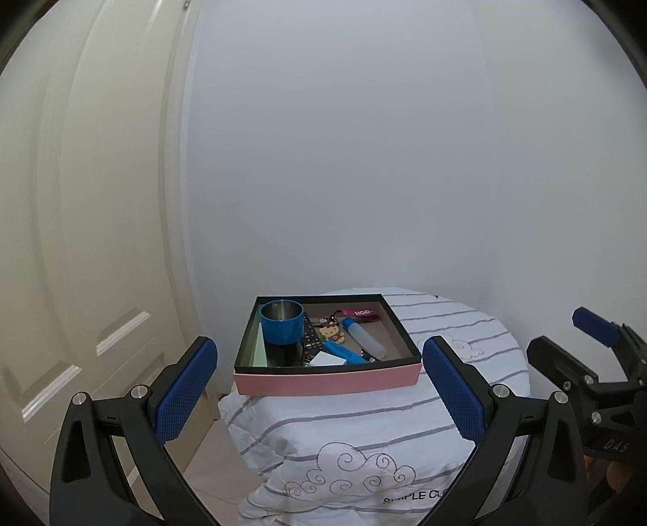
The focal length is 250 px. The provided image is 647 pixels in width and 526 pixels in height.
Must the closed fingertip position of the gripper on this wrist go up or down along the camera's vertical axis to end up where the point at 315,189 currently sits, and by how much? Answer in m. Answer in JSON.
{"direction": "up", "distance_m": 0.279}

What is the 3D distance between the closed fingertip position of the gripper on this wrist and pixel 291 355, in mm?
281

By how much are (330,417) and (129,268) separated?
68.9 cm

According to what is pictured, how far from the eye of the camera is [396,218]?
726mm

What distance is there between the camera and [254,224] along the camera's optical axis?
0.795m

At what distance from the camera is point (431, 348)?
92 mm

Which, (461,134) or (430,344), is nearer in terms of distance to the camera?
(430,344)

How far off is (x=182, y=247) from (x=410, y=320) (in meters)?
0.805

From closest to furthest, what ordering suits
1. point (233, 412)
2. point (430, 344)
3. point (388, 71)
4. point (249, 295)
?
point (430, 344) < point (233, 412) < point (388, 71) < point (249, 295)

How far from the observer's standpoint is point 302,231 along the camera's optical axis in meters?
0.782

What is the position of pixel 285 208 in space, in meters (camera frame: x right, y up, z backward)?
(-0.107, 0.195, -0.764)

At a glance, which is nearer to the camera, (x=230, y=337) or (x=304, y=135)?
(x=304, y=135)

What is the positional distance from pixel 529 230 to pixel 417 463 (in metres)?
0.628

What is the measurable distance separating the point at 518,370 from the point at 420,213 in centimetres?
53.4

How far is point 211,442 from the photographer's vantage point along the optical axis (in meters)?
0.973

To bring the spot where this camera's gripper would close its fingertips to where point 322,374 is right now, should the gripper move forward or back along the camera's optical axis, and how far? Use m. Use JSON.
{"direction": "forward", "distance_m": 0.208}

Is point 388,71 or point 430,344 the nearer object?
point 430,344

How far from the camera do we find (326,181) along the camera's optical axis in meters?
0.719

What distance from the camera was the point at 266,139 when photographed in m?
0.694

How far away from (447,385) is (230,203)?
0.831m

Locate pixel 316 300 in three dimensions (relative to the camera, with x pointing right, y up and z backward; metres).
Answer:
(-0.006, -0.076, -0.595)

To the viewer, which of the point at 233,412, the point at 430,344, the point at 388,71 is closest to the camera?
the point at 430,344

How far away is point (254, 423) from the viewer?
356 mm

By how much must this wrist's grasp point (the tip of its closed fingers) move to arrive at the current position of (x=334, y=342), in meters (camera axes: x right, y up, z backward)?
(0.032, -0.112, -0.345)

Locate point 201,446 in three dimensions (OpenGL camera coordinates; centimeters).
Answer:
(-61.8, -92.8, -93.5)

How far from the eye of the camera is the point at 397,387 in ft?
1.180

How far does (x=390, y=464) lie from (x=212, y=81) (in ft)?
3.644
